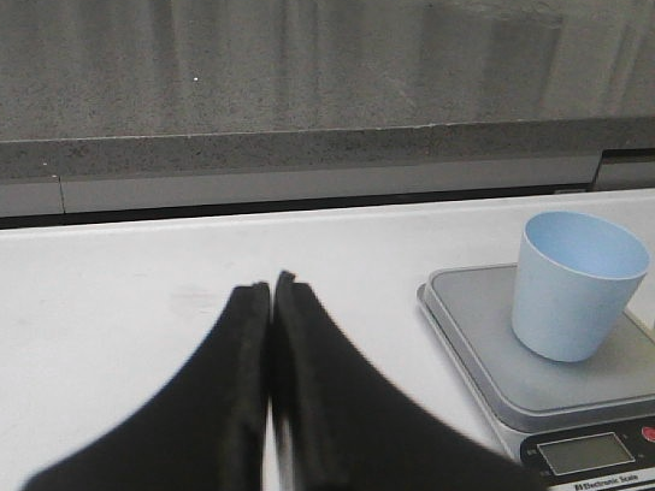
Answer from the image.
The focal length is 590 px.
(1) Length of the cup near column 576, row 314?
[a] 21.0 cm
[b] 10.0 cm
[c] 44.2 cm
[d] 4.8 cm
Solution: [b]
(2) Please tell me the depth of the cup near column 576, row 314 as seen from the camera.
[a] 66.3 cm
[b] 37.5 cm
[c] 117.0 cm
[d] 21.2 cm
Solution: [b]
